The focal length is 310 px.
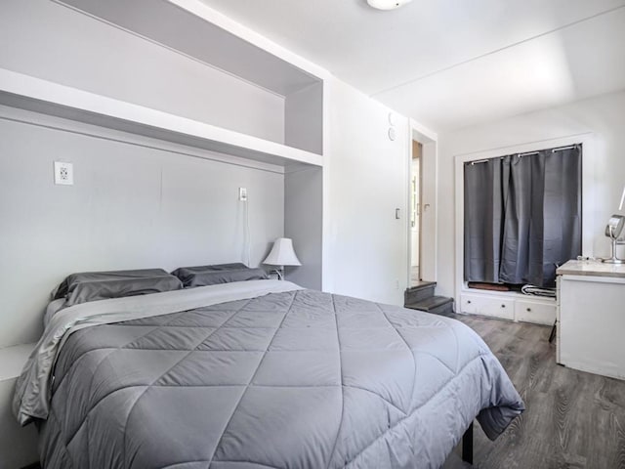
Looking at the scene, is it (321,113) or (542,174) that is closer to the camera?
(321,113)

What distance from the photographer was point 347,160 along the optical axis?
314 centimetres

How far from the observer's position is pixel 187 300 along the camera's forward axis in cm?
169

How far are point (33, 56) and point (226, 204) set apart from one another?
144 centimetres

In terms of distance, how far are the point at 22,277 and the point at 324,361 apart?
1.81 m

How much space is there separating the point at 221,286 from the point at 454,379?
54.9 inches

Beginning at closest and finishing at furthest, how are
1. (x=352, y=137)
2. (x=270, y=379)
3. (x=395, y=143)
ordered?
(x=270, y=379) < (x=352, y=137) < (x=395, y=143)

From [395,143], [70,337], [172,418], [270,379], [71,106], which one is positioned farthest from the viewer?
[395,143]

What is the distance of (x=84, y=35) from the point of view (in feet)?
6.36

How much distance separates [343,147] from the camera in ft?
10.2

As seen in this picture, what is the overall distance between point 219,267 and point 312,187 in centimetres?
111

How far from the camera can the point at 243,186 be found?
2762mm

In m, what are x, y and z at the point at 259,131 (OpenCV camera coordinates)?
(-0.50, -0.97, 2.93)

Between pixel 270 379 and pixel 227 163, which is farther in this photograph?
pixel 227 163

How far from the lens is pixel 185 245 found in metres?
2.39

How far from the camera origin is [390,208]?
3721mm

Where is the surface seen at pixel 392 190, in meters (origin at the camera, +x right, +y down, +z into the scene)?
(0.96, -0.54, 3.75)

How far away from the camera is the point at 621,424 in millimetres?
1792

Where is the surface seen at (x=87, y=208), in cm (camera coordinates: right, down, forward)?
(-140, -16, 193)

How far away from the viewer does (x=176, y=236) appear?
92.0 inches

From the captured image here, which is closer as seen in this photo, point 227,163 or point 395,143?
point 227,163

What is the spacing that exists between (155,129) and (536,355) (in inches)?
142

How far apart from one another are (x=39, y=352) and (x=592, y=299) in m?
3.60
